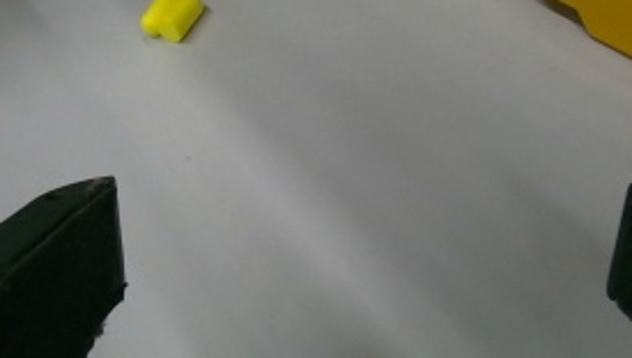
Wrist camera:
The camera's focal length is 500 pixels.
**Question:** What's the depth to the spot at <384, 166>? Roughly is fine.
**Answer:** Close to 18 cm.

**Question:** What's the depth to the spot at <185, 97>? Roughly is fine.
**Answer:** Close to 21 cm.

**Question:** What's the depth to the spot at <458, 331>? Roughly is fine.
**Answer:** Close to 14 cm.

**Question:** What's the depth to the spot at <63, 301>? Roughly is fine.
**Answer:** Close to 7 cm.

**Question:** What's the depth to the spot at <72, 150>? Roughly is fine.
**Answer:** Close to 20 cm.

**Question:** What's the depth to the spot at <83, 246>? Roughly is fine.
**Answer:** Close to 7 cm.

